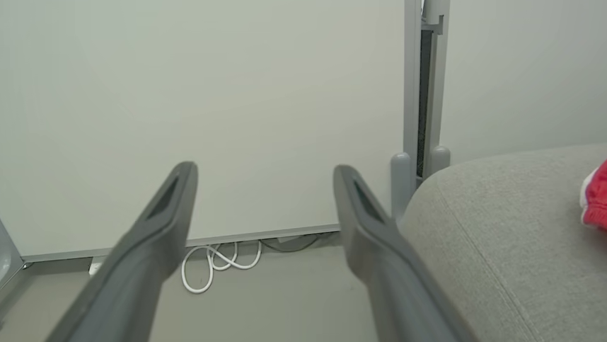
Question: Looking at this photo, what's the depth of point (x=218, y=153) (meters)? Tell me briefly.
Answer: Estimated at 0.706 m.

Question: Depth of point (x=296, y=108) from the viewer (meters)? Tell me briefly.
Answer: The depth is 0.674 m.

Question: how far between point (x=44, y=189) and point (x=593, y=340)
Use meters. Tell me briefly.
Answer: That's roughly 0.901 m.

